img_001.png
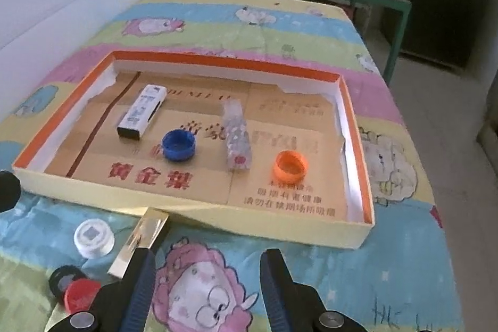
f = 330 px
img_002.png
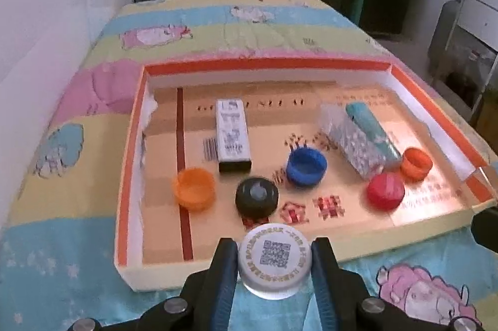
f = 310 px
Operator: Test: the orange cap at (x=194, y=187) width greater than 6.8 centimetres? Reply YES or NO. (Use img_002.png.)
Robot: NO
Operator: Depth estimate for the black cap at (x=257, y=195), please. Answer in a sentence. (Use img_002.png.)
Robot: The camera is separated from the black cap at (x=257, y=195) by 20.5 centimetres.
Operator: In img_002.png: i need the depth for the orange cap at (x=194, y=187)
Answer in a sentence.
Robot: The distance from the camera to the orange cap at (x=194, y=187) comes out to 20.6 centimetres.
